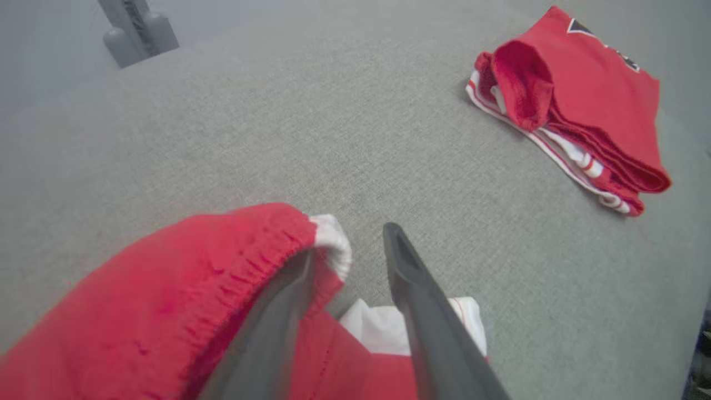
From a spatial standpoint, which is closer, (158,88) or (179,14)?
(158,88)

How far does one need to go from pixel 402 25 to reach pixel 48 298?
34.2cm

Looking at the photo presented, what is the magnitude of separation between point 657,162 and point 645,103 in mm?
85

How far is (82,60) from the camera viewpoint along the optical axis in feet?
1.367

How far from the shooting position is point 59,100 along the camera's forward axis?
19.1 cm

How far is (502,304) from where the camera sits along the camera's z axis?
0.150m

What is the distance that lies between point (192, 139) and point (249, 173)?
0.048 m

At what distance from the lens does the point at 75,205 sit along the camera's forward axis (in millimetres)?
147

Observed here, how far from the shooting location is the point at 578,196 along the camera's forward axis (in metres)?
0.197

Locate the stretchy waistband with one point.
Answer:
(249,233)

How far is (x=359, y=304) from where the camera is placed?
12.8 cm

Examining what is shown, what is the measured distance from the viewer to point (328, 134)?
0.189 m

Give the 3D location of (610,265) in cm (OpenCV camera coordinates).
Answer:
(17.3, 4.9, 17.7)

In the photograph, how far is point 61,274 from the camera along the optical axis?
12.8 cm

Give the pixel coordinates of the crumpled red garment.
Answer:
(167,289)

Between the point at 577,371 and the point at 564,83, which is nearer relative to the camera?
the point at 577,371

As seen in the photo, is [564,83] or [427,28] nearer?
[564,83]

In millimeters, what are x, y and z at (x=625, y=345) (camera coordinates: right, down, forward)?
(165, 93, 156)

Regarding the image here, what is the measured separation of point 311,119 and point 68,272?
0.519ft
